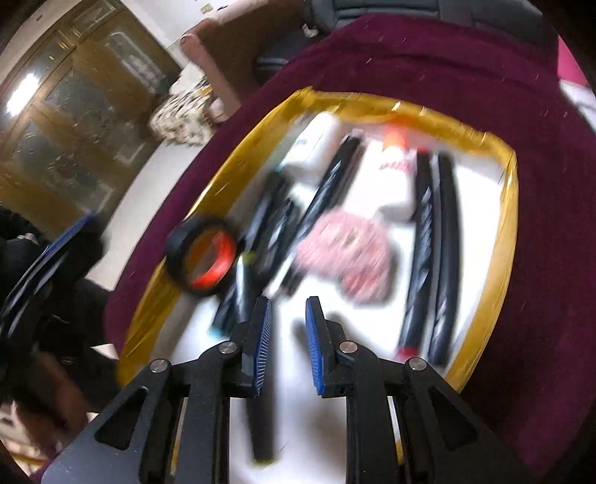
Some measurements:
**Question:** Depth to the spot at (368, 259), please. Use inches.
**Answer:** 4.5 inches

**Question:** The spot at (400, 182) and the spot at (151, 230): which is further from the camera?
**Answer:** the spot at (151, 230)

**Question:** Depth of the spot at (131, 305) from the viewer in inches?
**Answer:** 8.2 inches

**Question:** Answer this for the image: the spot at (275, 421) closer to the camera than the spot at (334, 331)? (yes/no)
**Answer:** no

**Question:** Camera distance of the spot at (452, 236) in inches?
**Answer:** 4.2 inches

**Question:** Distance from the spot at (452, 236) to the spot at (151, 230) in inches?
**Answer:** 11.6 inches

**Question:** Find the real distance, not the image one, between the spot at (334, 331) and the spot at (400, 182). Use inches.
**Answer:** 3.8 inches

